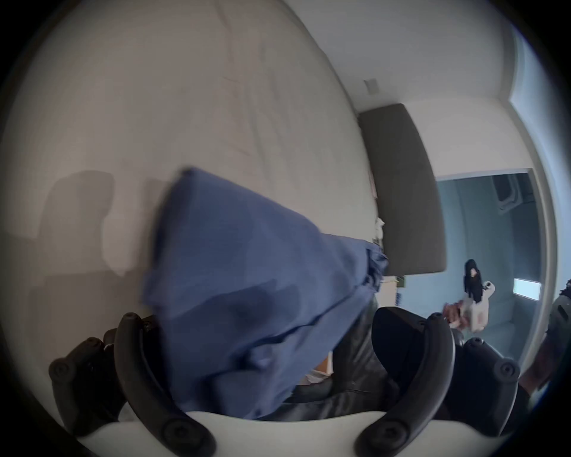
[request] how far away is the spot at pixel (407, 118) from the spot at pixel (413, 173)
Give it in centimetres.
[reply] 53.5 cm
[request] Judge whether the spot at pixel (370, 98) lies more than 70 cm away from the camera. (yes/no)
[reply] yes
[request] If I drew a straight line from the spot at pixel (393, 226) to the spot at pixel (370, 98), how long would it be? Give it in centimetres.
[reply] 120.3 cm
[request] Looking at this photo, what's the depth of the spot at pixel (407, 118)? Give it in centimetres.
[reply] 98.1 cm
